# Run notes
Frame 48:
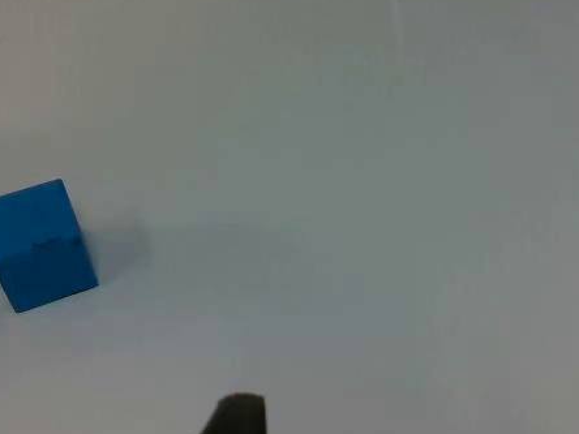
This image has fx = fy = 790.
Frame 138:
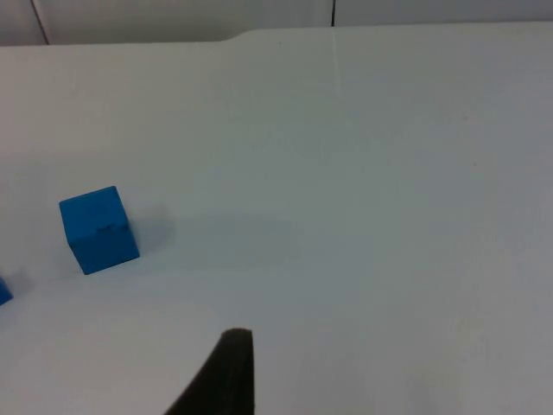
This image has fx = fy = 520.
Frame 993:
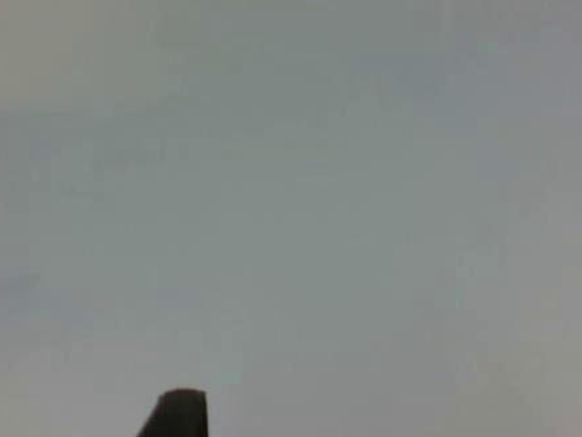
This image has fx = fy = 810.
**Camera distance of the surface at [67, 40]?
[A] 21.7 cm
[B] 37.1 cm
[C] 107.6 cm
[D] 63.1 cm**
[D]

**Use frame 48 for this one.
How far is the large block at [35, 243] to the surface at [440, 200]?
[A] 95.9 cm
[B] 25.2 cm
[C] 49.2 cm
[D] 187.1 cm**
[B]

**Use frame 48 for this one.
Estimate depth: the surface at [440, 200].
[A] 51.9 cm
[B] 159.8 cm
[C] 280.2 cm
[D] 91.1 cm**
[A]

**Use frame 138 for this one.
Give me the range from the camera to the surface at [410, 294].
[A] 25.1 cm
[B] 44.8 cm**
[B]

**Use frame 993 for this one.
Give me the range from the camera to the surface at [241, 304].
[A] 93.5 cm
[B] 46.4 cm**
[B]

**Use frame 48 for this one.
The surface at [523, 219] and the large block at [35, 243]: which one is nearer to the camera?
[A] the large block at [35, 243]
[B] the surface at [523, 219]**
[A]

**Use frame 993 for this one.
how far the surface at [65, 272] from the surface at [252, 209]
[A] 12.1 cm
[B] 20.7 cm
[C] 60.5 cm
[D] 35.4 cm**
[A]

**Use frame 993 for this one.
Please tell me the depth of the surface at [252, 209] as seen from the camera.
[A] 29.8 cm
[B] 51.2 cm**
[B]

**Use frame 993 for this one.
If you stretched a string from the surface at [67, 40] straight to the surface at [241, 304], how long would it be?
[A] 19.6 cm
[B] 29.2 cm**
[B]

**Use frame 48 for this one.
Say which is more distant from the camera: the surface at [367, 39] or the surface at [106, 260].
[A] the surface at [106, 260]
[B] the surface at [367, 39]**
[B]

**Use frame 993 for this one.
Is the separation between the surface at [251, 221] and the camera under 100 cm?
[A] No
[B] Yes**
[B]

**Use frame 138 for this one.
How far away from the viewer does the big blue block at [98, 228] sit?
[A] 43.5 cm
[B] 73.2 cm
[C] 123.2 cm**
[A]

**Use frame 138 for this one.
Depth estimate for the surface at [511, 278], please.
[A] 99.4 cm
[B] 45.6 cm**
[B]

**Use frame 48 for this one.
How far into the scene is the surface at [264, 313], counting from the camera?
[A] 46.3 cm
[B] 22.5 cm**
[A]

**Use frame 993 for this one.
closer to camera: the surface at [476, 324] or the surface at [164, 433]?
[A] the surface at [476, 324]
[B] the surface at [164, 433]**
[B]

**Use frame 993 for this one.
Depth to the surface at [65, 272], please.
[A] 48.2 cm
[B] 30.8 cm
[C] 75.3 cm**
[A]

